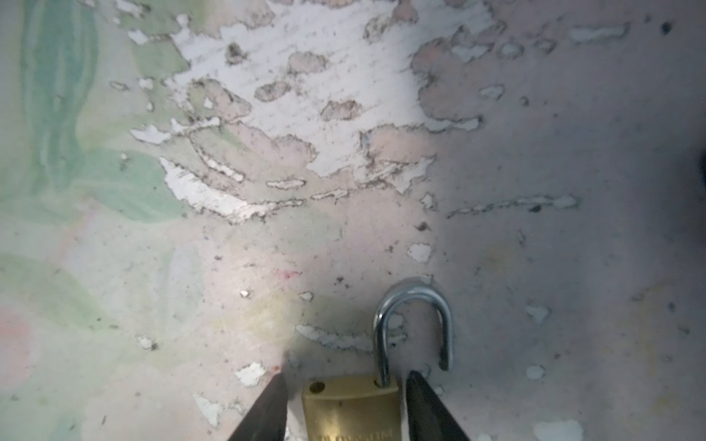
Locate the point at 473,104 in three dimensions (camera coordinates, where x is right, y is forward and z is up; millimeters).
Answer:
(40, 76, 39)

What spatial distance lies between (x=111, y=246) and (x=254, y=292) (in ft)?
0.172

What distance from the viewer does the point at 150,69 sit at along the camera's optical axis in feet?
0.249

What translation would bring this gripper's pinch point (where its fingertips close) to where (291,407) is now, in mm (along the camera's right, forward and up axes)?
(-20, 6, -12)

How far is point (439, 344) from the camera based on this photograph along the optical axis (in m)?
0.093

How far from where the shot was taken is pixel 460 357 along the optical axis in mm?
94

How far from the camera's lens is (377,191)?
82 millimetres

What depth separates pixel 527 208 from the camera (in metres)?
0.082

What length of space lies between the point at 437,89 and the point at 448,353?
0.085 m

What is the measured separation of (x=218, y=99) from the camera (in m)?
0.077

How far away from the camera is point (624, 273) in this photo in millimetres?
86

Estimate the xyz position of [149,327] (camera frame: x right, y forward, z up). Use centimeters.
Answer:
(-7.4, 9.4, -3.1)

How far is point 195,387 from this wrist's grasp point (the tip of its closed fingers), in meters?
0.059

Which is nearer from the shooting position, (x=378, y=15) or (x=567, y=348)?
(x=378, y=15)

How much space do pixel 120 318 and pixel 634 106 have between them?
185mm

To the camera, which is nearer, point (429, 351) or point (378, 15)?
point (378, 15)

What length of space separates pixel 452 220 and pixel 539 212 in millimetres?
29

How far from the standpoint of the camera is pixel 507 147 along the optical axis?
0.078 m

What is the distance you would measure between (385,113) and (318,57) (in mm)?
25

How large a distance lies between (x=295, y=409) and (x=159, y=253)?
7.6 cm

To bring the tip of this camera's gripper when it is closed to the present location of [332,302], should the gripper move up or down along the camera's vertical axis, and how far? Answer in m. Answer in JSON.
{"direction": "up", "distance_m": 0.030}

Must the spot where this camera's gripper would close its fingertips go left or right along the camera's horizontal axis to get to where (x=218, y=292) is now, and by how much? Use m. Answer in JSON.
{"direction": "left", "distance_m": 0.045}

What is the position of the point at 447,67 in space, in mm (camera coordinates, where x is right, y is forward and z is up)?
(31, 74, 49)

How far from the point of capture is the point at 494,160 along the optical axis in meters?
0.079
